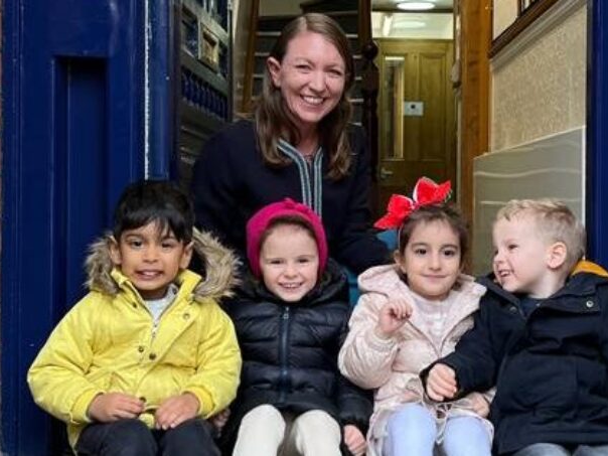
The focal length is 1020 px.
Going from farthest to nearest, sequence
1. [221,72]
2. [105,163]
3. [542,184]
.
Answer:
[221,72] → [542,184] → [105,163]

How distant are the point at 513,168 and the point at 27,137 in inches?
72.9

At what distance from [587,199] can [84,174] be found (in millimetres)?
1272

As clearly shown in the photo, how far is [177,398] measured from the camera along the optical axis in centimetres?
218

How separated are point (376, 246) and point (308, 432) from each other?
688 mm

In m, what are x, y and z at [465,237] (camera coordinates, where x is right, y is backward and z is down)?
(0.38, -2.38, 0.02)

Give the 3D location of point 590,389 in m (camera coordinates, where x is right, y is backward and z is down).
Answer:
(0.63, -2.21, 0.36)

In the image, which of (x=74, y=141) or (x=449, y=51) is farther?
(x=449, y=51)

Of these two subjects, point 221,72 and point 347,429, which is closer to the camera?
point 347,429

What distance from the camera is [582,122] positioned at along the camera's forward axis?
293 centimetres

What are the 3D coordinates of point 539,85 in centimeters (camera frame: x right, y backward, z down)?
(84, -358, -51)

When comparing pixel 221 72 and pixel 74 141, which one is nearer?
pixel 74 141

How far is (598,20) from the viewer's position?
96.9 inches

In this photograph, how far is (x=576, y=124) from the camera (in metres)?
3.00

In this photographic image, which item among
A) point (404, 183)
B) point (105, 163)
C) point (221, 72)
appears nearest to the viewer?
point (105, 163)

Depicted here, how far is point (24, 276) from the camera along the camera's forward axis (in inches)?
97.7

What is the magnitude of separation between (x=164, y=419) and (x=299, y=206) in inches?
24.2

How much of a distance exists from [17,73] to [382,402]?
3.78 ft

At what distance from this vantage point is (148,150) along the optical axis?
2.52 meters

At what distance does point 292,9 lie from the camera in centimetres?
733

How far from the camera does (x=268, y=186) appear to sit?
2.62 meters

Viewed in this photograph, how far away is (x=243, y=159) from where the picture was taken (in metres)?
2.63

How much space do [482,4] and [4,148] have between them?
10.4ft
